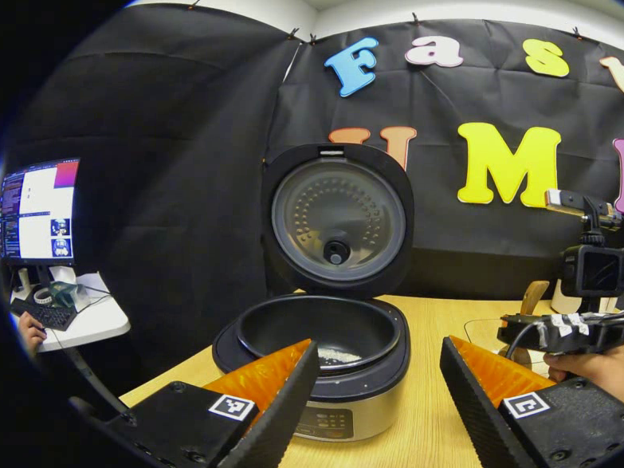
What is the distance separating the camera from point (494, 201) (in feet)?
1.931

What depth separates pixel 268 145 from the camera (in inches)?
38.43

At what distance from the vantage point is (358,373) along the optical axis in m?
0.183

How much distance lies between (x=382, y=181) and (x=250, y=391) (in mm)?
281

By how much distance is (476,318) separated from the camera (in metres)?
0.513

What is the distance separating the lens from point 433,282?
0.711m

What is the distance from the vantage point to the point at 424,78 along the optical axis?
68.1 cm

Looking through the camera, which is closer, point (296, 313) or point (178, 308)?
point (296, 313)

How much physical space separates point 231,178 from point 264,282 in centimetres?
48.5

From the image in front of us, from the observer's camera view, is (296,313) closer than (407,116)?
Yes

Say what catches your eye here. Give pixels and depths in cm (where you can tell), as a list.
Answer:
- rice cooker [342, 394]: 15.7 cm
- monitor [39, 210]
- little white rice [339, 355]: 32.7 cm

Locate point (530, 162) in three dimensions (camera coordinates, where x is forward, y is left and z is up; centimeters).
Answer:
(50.2, -61.5, 25.3)

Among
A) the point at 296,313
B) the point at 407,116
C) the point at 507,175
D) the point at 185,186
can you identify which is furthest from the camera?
the point at 185,186

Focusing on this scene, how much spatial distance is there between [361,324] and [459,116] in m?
0.753

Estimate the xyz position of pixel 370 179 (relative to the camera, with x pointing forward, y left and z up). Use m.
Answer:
(0.303, -0.070, 0.077)

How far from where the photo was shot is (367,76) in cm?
80.2

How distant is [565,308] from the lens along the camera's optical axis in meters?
0.389

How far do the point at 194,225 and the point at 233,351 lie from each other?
74.1cm
